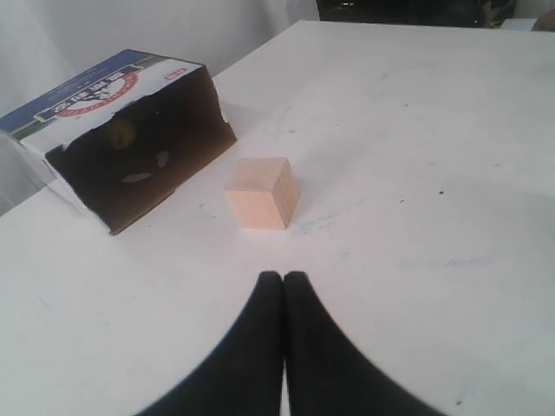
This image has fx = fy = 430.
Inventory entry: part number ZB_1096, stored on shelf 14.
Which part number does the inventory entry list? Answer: ZB_1096
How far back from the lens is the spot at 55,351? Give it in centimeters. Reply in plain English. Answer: The camera is separated from the spot at 55,351 by 44cm.
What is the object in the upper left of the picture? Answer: An open cardboard box
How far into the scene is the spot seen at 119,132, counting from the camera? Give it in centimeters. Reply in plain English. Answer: The depth of the spot seen at 119,132 is 52cm.
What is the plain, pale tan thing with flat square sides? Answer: A small block
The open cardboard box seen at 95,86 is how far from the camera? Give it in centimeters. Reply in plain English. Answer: The range from the camera to the open cardboard box seen at 95,86 is 62cm.
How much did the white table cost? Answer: Can't tell from the photo
